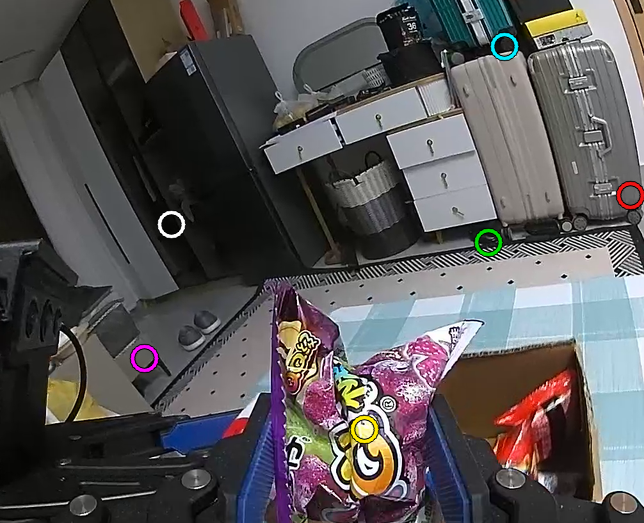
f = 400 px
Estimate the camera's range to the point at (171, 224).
Approximately 2.43 m.
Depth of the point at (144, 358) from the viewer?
Roughly 1.67 m from the viewpoint.
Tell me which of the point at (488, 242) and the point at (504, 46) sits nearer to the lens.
The point at (504, 46) is the nearer one.
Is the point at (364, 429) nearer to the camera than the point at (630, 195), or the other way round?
The point at (364, 429) is closer to the camera.
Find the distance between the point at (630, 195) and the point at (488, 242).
Straight line: 0.65 m.
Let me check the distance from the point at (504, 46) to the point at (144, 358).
Roughly 2.02 m.
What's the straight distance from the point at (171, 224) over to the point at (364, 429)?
roughly 2.55 m
